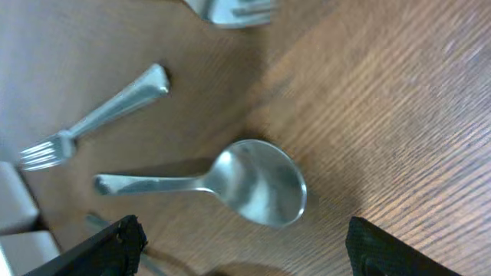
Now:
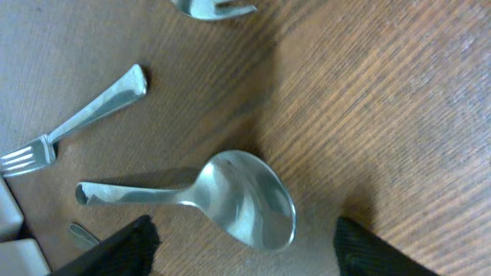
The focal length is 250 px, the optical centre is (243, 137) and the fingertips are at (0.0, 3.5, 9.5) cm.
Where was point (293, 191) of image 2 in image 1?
[303, 173]
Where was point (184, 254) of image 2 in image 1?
[199, 238]
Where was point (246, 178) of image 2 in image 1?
[261, 163]
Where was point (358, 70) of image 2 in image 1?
[358, 69]
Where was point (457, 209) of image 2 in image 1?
[440, 186]
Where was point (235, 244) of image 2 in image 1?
[247, 226]
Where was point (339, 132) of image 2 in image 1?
[341, 123]
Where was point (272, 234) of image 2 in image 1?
[283, 212]
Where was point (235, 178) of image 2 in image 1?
[250, 164]
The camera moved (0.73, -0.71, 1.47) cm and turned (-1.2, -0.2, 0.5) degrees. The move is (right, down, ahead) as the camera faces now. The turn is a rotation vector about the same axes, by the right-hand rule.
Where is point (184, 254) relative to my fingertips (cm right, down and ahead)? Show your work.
Match in image 1: (199, 238)
Lens distortion: small
Without the rotation = (199, 238) rotated by (1.2, 0.2, -0.5) degrees = (201, 232)
Shift in y = 232 - 254 = -22 px
Pixels from centre = 232 - 137 = 95 px
Depth = (focal length × move down - pixels from centre × move ahead) / shift = (250 × (-0.71) - 95 × 1.47) / (-22) = (-177.5 - 139.65) / (-22) = -317.15 / (-22) = 14.4 cm
Right of the camera = (x - centre x) × depth / focal length = (184 - 243) × 14.4 / 250 = -3.4 cm
Down from the camera = (y - centre y) × depth / focal length = (254 - 137) × 14.4 / 250 = 6.7 cm
Offset = (right, down, depth) - fingertips = (-3.4, 6.7, 14.4) - (0.0, 3.5, 9.5) = (-3.4, 3.2, 4.9) cm
Would closing now pinch that exact spot? no
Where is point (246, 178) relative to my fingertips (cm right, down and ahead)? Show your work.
Match in image 1: (261, 163)
Lens distortion: small
Without the rotation = (261, 163) rotated by (1.2, 0.2, -0.5) degrees = (262, 158)
Shift in y = 158 - 178 = -20 px
Pixels from centre = 158 - 137 = 21 px
Depth = (focal length × move down - pixels from centre × move ahead) / shift = (250 × (-0.71) - 21 × 1.47) / (-20) = (-177.5 - 30.87) / (-20) = -208.37 / (-20) = 10.4 cm
Right of the camera = (x - centre x) × depth / focal length = (246 - 243) × 10.4 / 250 = 0.1 cm
Down from the camera = (y - centre y) × depth / focal length = (178 - 137) × 10.4 / 250 = 1.7 cm
Offset = (right, down, depth) - fingertips = (0.1, 1.7, 10.4) - (0.0, 3.5, 9.5) = (0.1, -1.8, 0.9) cm
Would closing now pinch that exact spot? no
